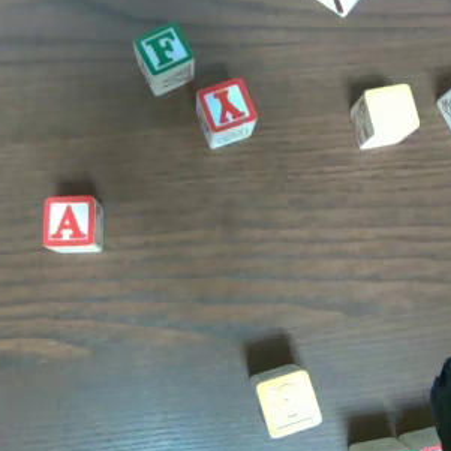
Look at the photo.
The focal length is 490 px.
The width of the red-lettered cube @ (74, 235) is 3.4 cm.
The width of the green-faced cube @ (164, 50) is 3.3 cm.
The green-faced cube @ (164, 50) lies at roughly 30.8 cm from the camera.
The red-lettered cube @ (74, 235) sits 28.6 cm from the camera.
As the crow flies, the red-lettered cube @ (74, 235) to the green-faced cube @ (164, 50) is 12.9 cm.
